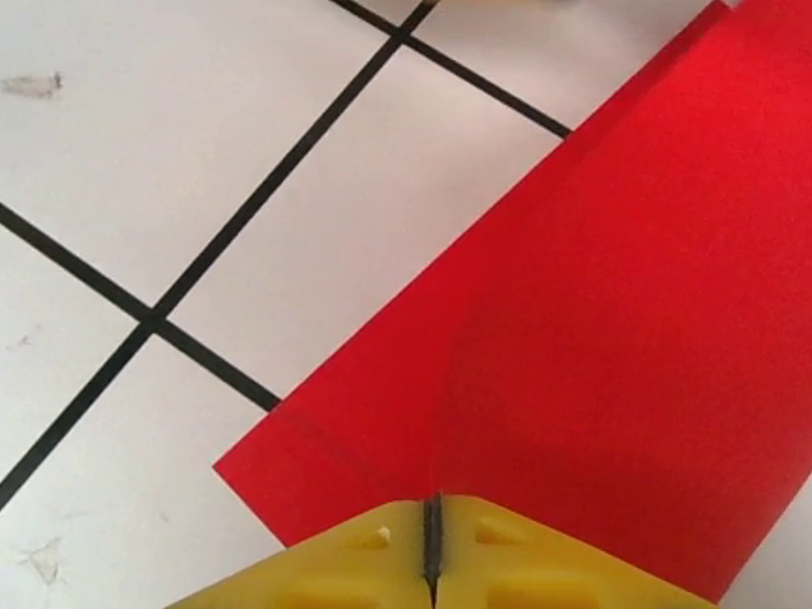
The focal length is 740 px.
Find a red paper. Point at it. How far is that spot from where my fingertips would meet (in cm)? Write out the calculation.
Where the fingertips would meet: at (433, 543), depth ≈ 9.3 cm
Red paper: at (629, 364), depth ≈ 15.6 cm
Ahead = object depth - fingertip depth = 15.6 - 9.3 = 6.3 cm
Right of the fingertips ≈ 4.2 cm
Down from the fingertips ≈ -1.5 cm
Straight-line distance = √(ahead² + right² + down²) = √(6.3² + 4.2² + (-1.5)²) = 7.7 cm
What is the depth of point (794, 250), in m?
0.17
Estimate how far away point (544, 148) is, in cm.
19.3
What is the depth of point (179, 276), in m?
0.17
